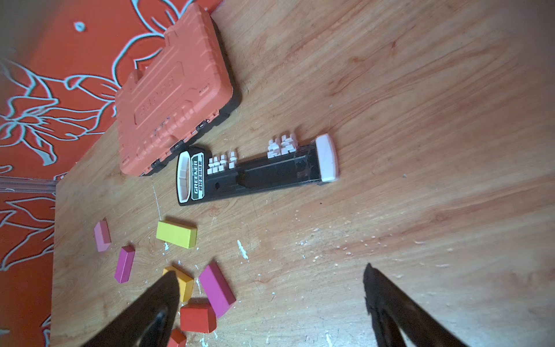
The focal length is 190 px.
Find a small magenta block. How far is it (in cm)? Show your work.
Pixel: (101, 229)
Opposite edges: (99, 221), (105, 250)
Span in pixels = sqrt((105 - 99)**2 + (250 - 221)**2) = 30 px
Real span ~ 6.7 cm
Distance = focal length * real span / span in pixels = 190 * 6.7 / 30 = 42.4 cm
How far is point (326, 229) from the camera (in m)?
0.226
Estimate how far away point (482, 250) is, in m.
0.162
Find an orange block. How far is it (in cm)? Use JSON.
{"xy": [197, 315], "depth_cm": 28.4}
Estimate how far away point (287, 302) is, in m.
0.237
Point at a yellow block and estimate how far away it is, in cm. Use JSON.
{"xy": [172, 233], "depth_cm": 33.9}
